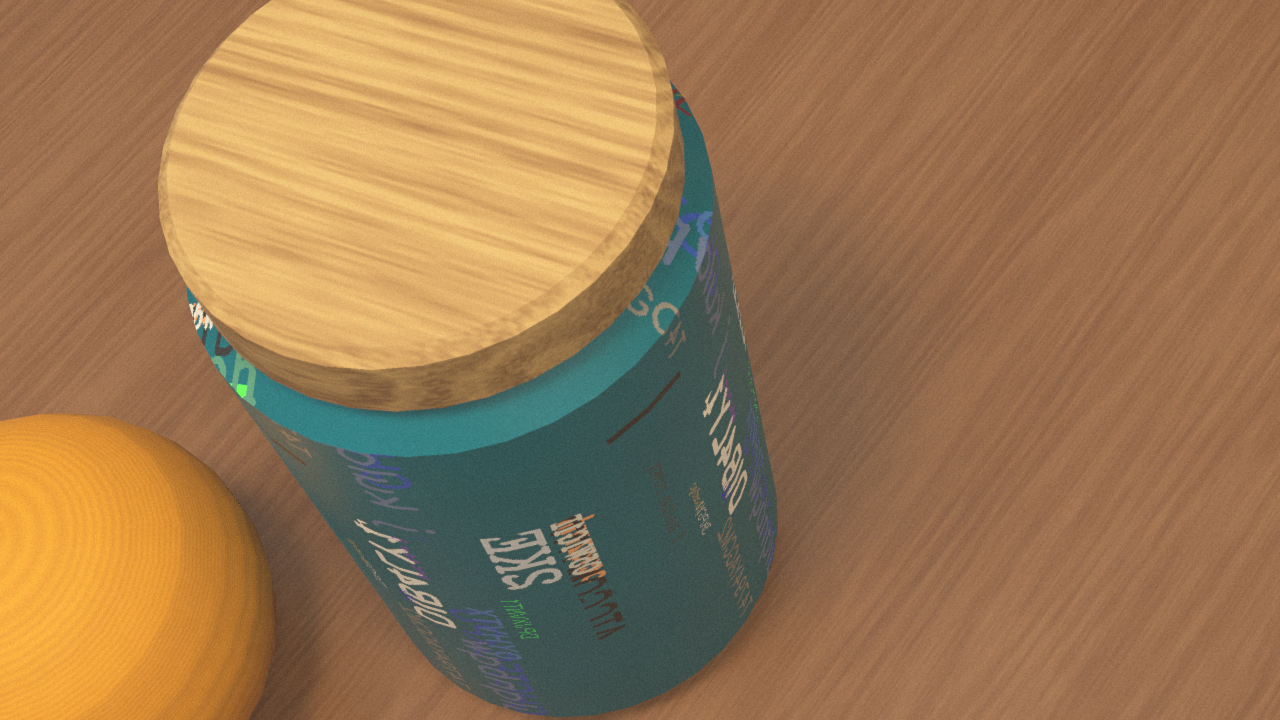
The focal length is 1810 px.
Say how far the surface at (493, 196) is from the jar @ (486, 329).
2 cm
I'd like the distance from the camera to the surface at (493, 196).
A: 23 cm
B: 14 cm
A
What's the length of the vector from the surface at (1187, 505) to the surface at (740, 249)?
A: 10 cm
B: 65 cm
C: 19 cm
D: 35 cm
A
At what distance from the camera does the surface at (893, 121) appear?
A: 20 cm
B: 39 cm
B
